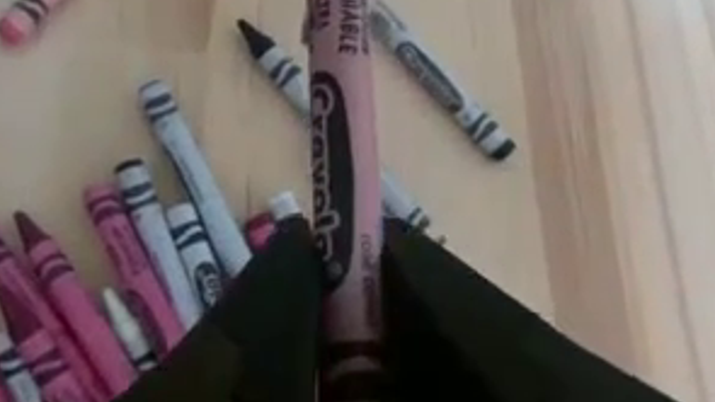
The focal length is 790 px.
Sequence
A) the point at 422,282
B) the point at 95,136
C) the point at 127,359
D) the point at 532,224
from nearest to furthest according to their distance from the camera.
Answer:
the point at 422,282 → the point at 127,359 → the point at 95,136 → the point at 532,224

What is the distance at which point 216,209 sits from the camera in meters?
0.219

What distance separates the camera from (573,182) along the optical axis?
0.892 ft

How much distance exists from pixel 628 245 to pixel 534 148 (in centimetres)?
4.4

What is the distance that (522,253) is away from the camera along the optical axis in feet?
0.845

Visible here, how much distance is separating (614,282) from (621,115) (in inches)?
2.41

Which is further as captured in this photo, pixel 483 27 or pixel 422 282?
pixel 483 27

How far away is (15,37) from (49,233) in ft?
0.191

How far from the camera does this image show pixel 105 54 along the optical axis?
8.91 inches

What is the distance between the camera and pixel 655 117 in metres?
0.292

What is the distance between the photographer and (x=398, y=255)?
0.094 meters

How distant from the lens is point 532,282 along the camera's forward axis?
0.840ft

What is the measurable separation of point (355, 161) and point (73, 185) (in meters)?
0.139

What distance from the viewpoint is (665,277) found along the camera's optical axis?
0.274 meters

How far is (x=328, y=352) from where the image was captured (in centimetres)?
9.1

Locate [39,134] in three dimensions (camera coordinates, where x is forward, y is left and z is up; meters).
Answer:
(0.213, 0.089, 0.019)

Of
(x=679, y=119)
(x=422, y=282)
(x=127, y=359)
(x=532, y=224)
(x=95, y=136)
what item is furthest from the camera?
(x=679, y=119)

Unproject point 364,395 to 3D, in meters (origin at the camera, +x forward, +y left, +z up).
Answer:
(0.090, -0.001, -0.021)

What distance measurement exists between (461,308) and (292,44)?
182 mm

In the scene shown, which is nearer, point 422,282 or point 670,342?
point 422,282

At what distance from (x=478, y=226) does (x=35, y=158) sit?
0.135 meters

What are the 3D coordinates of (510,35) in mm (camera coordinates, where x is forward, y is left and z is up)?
(281, -54, 59)

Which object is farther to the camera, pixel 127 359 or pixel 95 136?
pixel 95 136
